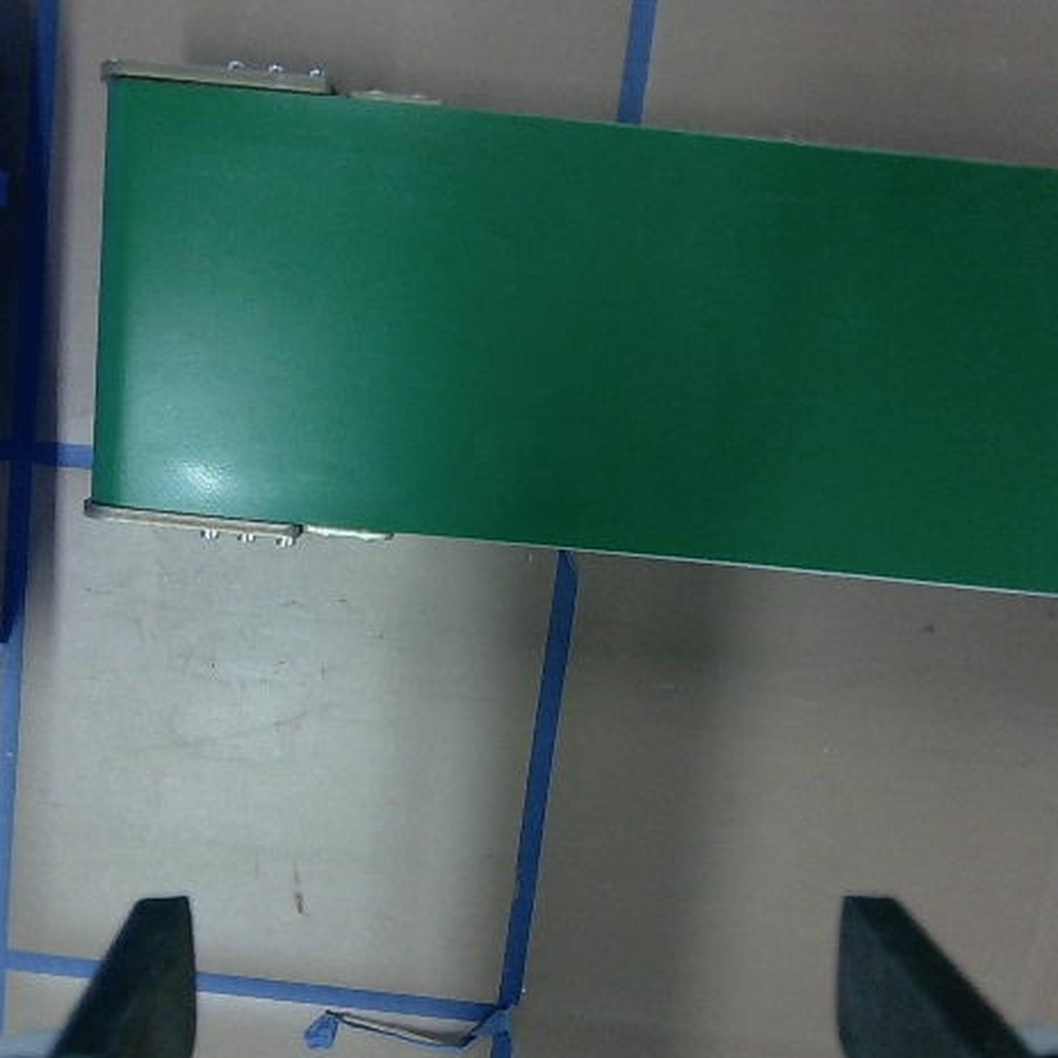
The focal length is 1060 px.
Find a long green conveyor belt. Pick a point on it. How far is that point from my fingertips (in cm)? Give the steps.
Where the fingertips would meet: pixel (525, 917), depth ≈ 16.0 cm
Long green conveyor belt: pixel (400, 318), depth ≈ 37.9 cm
Ahead = object depth - fingertip depth = 37.9 - 16.0 = 21.9 cm
Right of the fingertips ≈ -2.8 cm
Down from the fingertips ≈ -13.6 cm
Distance = √(ahead² + right² + down²) = √(21.9² + (-2.8)² + (-13.6)²) = 25.9 cm
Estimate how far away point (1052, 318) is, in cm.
37.9
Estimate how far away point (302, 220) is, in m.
0.374
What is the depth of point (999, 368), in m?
0.381
